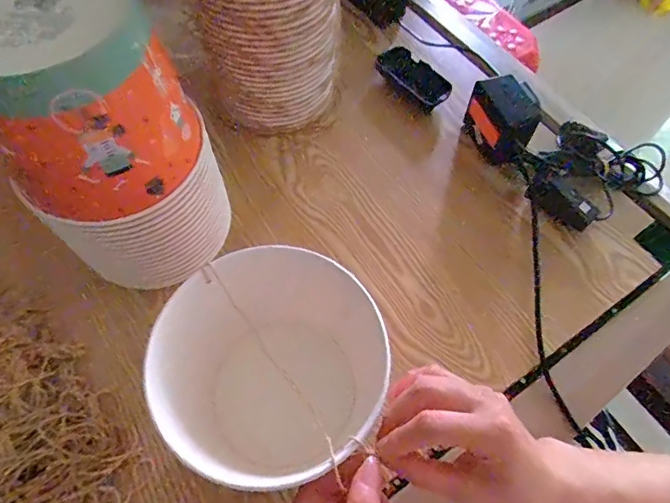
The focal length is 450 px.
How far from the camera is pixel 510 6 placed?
243.3 centimetres

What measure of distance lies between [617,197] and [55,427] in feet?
2.019

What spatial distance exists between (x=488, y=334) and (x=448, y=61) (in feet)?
1.310

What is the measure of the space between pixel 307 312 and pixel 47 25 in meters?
0.292

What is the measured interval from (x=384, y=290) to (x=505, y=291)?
13.0cm

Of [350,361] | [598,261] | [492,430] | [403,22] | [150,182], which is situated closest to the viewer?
[492,430]

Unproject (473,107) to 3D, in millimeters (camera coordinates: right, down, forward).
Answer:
(168, -173, 544)

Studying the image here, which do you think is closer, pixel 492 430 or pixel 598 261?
pixel 492 430

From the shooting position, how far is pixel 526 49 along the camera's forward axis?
0.927m

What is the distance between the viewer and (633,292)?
1.576ft

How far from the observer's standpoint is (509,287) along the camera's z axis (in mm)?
480

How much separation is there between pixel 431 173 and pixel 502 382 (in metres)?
0.254

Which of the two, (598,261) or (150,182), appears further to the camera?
(598,261)

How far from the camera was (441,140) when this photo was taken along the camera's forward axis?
0.577 metres

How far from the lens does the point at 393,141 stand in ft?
1.883

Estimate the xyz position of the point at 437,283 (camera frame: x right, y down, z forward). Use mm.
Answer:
(109, 34, 481)

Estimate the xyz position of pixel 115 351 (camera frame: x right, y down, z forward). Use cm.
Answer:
(-21.1, 9.6, 43.2)

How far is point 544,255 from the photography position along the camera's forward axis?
49.5cm

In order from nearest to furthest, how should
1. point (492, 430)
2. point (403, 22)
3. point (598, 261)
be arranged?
point (492, 430) < point (598, 261) < point (403, 22)

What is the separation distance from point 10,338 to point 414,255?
0.400 metres

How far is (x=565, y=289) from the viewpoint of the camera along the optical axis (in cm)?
48.2

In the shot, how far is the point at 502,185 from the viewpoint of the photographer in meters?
0.527
